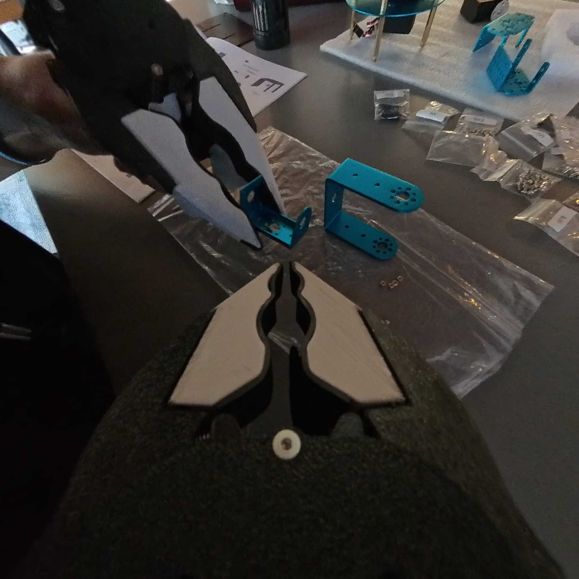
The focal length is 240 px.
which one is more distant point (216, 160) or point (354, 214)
point (354, 214)
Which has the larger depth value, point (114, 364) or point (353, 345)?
point (114, 364)
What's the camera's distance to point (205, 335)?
3.3 inches
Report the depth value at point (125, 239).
9.4 inches
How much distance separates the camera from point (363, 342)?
3.2 inches
